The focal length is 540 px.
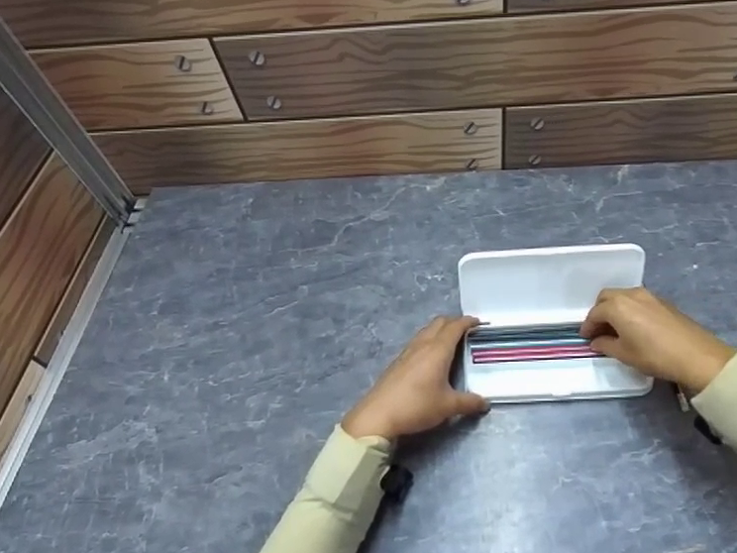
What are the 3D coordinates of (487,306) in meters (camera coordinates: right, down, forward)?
(0.137, 0.035, 0.607)

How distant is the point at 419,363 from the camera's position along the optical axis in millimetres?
519

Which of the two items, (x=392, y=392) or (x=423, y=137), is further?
(x=423, y=137)

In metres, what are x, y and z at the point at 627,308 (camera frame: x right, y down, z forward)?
(0.248, 0.031, 0.488)

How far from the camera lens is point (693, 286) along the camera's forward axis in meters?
0.608

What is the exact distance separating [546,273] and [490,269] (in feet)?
0.206

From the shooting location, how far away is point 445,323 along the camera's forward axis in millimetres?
578

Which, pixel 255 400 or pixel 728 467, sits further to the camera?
pixel 255 400

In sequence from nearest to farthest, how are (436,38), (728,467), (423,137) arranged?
(728,467) → (436,38) → (423,137)

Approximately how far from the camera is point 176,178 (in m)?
0.876

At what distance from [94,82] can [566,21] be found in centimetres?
60.2

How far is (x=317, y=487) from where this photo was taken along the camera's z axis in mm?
463

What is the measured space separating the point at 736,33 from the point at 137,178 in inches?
33.69

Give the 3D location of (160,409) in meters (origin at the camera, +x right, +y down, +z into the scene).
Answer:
(-0.232, 0.150, 0.658)

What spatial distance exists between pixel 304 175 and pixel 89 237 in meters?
0.330

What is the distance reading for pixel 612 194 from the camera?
713mm

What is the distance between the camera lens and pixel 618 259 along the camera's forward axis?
21.77 inches

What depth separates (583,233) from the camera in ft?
2.234

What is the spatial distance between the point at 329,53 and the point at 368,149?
15.3cm

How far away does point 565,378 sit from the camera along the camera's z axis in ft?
1.835

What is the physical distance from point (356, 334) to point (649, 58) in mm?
500

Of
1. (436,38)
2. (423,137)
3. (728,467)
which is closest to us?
(728,467)

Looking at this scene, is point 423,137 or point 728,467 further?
point 423,137
